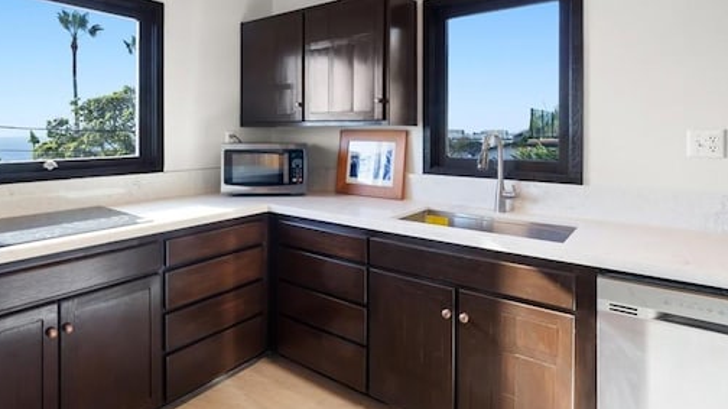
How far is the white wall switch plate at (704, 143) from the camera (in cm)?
169.8
